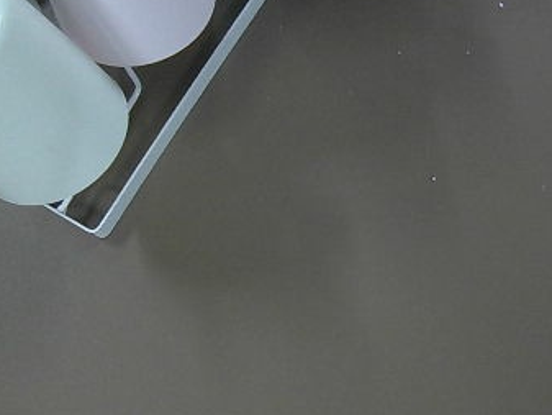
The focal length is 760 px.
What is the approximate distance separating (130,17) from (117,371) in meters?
0.189

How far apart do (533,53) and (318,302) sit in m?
0.186

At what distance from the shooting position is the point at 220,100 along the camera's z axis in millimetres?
451

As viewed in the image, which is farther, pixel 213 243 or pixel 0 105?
pixel 213 243

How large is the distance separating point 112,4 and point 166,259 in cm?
14.9

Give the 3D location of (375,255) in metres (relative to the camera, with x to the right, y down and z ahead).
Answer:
(0.055, 0.026, 0.413)

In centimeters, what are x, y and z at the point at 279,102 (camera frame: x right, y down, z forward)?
(0.2, -6.0, 44.4)

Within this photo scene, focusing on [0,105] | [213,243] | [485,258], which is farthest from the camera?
[213,243]

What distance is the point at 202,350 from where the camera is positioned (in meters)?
0.416

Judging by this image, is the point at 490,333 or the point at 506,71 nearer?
the point at 490,333

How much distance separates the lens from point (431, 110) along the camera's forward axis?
16.85 inches

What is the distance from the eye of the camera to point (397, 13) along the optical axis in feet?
1.463

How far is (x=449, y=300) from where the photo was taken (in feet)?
1.312

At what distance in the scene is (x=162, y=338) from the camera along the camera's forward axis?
0.421 meters

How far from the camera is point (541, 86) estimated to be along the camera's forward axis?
42.1cm

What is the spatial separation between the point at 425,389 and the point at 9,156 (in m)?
0.228

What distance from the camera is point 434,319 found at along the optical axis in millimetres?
399

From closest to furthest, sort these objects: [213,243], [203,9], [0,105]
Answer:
[0,105], [203,9], [213,243]

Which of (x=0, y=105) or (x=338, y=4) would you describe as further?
(x=338, y=4)

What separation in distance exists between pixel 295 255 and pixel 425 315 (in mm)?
78

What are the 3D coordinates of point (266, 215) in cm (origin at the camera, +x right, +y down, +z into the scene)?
(-0.5, 0.5, 42.9)

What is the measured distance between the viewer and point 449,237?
40.9 cm

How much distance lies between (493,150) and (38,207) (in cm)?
26.0
